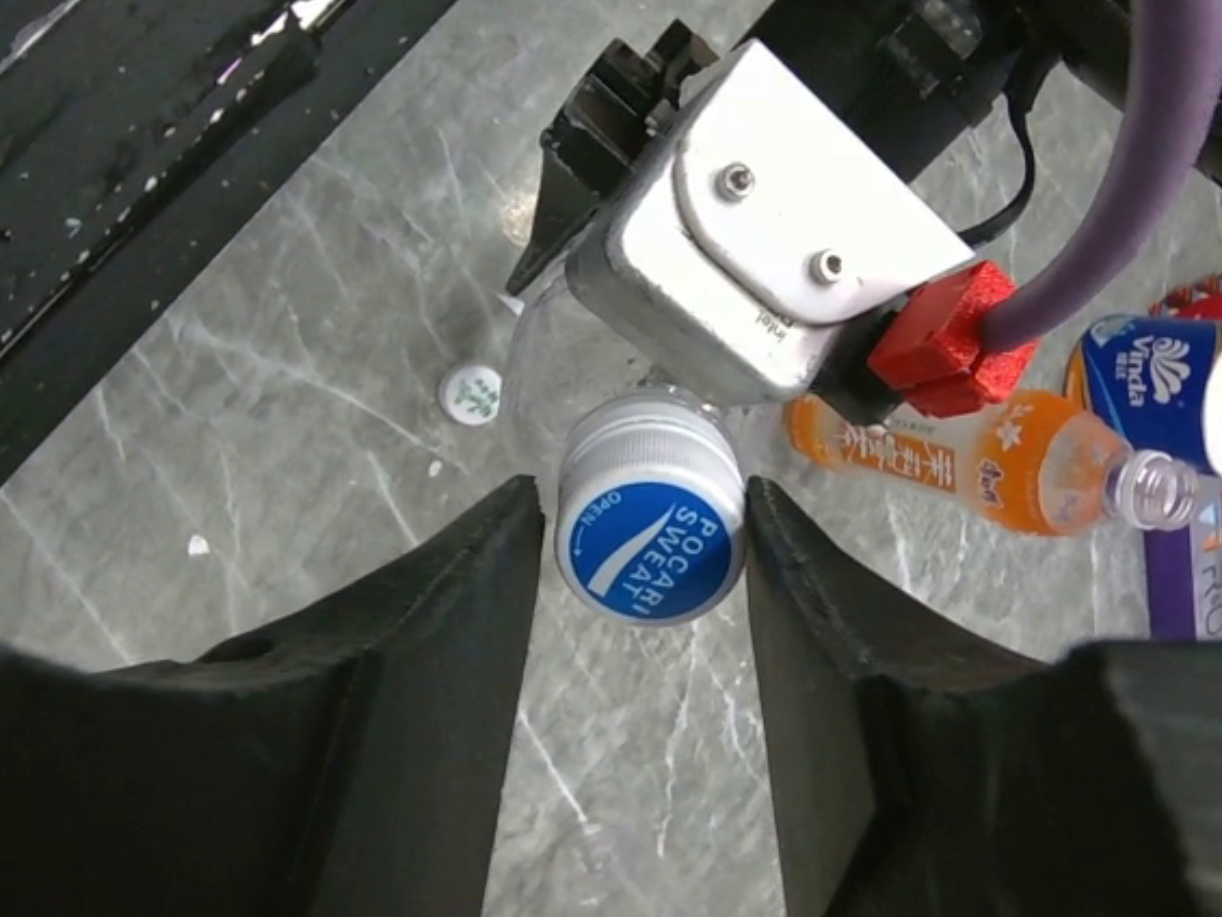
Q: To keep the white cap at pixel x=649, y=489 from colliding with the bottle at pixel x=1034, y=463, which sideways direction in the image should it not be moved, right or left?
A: Right
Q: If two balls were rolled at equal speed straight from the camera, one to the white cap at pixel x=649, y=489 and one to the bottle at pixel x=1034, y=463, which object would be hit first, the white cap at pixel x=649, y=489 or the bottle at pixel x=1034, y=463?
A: The white cap
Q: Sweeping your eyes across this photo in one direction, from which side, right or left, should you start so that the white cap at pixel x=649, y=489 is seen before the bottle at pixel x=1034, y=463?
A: Left
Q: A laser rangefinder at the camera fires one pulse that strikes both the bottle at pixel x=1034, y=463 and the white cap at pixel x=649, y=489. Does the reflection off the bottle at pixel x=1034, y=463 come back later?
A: Yes
